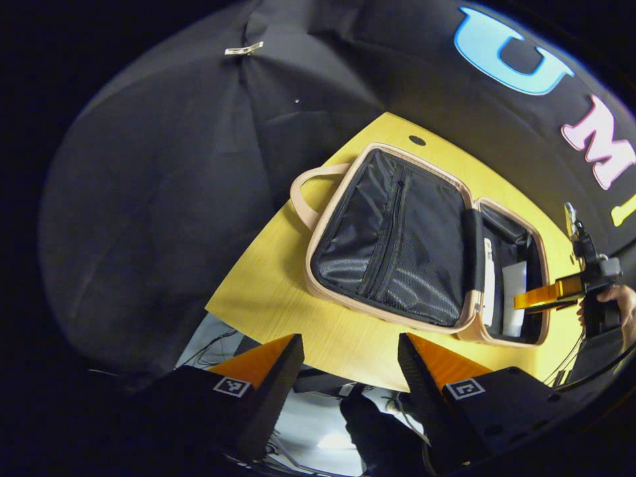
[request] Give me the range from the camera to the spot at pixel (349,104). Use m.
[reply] Close to 0.567 m.
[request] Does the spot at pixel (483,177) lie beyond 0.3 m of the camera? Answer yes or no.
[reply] Yes
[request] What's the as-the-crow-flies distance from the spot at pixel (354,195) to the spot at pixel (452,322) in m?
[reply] I get 0.227 m.
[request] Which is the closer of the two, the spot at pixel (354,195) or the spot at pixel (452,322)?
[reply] The spot at pixel (452,322).
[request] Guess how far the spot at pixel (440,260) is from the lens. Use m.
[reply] It's 0.245 m away.
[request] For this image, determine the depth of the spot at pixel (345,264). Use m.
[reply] Roughly 0.220 m.
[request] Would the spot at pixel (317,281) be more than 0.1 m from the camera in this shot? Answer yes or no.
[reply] Yes
